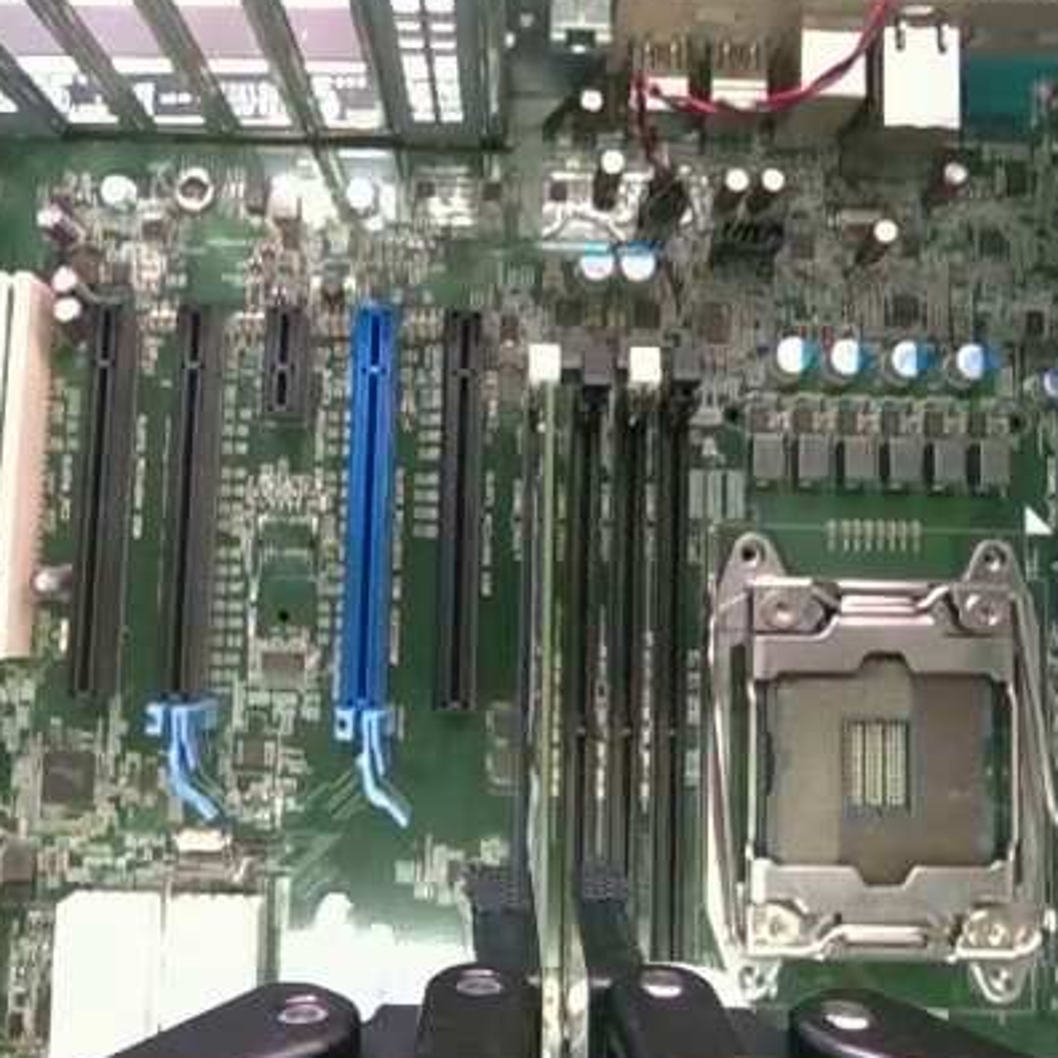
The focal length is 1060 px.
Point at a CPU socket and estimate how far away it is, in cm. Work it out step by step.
Position in the image: (883, 824)
Edges: (885, 958), (893, 584)
Apparent size = √((893 - 885)² + (958 - 584)²) = 374 px
Actual size ≈ 8.4 cm
Depth = focal length × actual size / apparent size = 1060 × 8.4 / 374 = 23.8 cm
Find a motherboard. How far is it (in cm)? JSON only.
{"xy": [693, 522], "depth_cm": 24.6}
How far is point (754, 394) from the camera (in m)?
0.249
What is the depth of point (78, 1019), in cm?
22.5
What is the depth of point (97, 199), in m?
0.255
